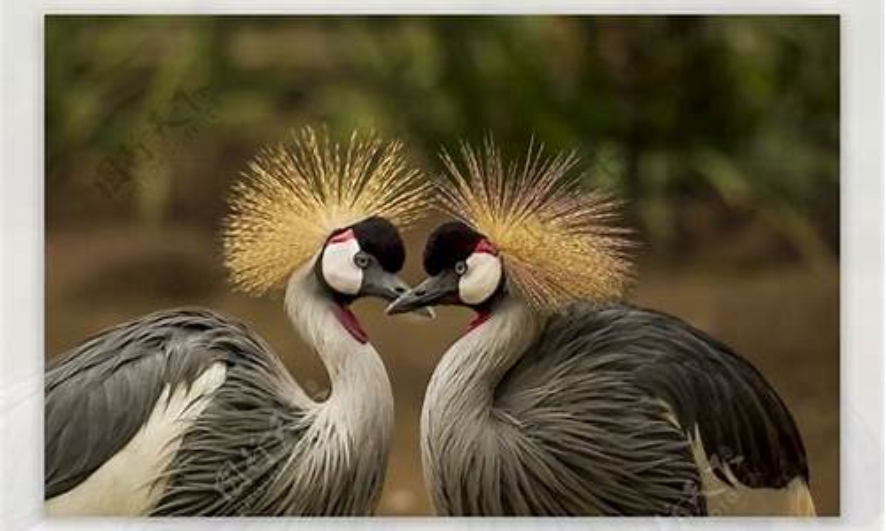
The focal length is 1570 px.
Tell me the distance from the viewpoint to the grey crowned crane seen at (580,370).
1.536 m or so.
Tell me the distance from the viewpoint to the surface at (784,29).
1.545 m or so.
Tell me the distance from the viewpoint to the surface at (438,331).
1.537 m or so.
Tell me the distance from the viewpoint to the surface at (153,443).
1.526 m or so.
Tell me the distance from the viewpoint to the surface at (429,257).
1.533 m or so.
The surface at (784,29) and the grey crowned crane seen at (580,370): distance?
It comes to 0.392 m.
